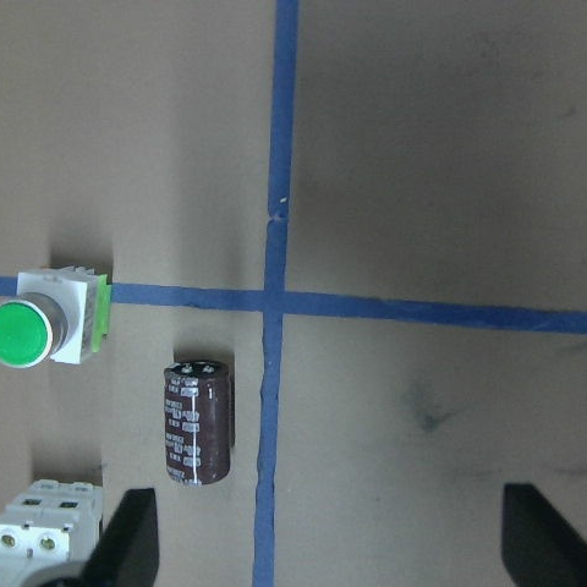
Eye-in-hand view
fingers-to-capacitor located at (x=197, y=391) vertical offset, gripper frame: 0.2 inches up
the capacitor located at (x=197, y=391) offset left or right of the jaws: 1.9 inches left
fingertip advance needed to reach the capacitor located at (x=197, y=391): 3.6 inches
